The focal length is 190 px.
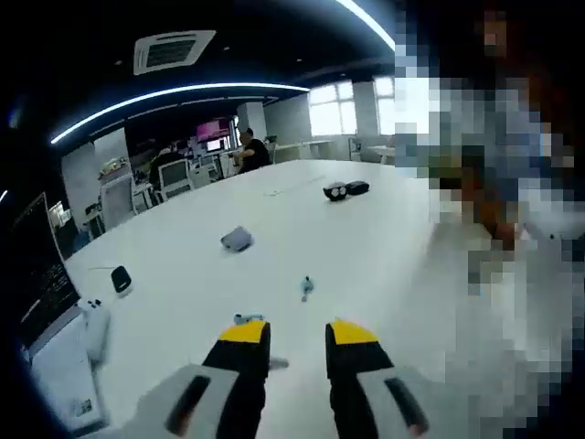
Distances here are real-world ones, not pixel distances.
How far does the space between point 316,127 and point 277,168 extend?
4920 millimetres

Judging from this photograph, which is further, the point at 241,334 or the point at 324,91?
the point at 324,91

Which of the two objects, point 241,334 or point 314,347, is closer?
point 241,334

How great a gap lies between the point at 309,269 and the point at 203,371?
234 mm

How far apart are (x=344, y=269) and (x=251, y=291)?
0.13 meters

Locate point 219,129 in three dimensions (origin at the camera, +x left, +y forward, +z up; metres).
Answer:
(1.322, 2.784, 1.754)

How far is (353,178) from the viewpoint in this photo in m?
0.73

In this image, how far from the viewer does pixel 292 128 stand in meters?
5.67

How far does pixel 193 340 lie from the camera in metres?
0.18

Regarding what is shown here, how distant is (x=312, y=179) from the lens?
2.497 ft

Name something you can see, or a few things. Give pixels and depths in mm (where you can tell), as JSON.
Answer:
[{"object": "black puck", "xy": [121, 279]}, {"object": "desk", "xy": [366, 247], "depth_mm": 309}, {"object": "grey pouch", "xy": [238, 240], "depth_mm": 341}]

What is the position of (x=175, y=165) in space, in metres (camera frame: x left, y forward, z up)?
(1.598, 2.075, 0.880)

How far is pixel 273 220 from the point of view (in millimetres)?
451

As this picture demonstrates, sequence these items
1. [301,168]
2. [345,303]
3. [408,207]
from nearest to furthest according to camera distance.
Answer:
[345,303] < [408,207] < [301,168]

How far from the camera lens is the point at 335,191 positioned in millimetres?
500

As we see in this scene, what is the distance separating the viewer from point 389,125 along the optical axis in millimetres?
3847

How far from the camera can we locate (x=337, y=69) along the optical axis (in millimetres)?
3222
